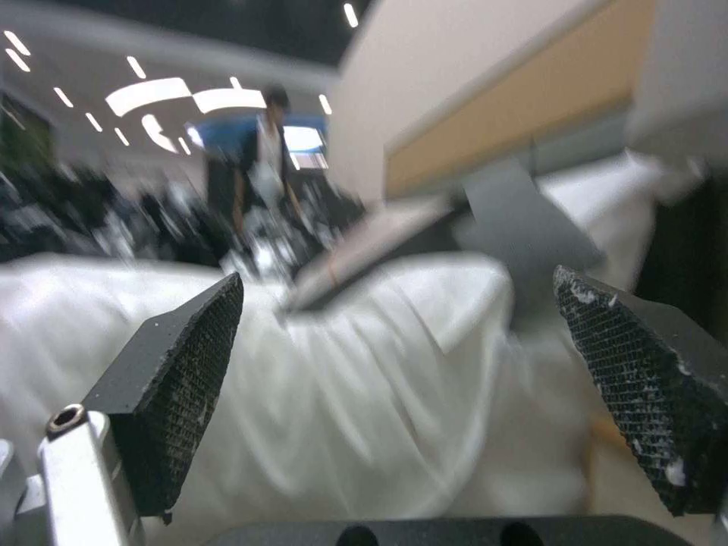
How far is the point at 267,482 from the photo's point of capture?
41.2 cm

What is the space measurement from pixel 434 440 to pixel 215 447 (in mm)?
250

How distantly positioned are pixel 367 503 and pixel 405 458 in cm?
6.0

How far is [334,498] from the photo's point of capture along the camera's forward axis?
1.385 feet

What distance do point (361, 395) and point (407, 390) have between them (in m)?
0.055

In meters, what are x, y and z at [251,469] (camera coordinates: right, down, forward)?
(-0.128, 0.167, 0.410)

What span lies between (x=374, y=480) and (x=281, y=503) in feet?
0.356

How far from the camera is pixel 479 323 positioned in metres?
0.421

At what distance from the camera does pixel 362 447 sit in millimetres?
425

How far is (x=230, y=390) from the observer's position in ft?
1.359

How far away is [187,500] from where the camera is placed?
1.314 ft

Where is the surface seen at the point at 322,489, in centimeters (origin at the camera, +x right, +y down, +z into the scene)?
(-4.9, 18.8, 42.0)

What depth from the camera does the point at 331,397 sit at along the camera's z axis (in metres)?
0.430

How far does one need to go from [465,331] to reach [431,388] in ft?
0.208

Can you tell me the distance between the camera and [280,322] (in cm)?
46.5

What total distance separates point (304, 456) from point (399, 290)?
7.37 inches

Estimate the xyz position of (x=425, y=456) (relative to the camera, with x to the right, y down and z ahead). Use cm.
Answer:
(7.2, 16.3, 43.0)

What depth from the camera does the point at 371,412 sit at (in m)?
0.429
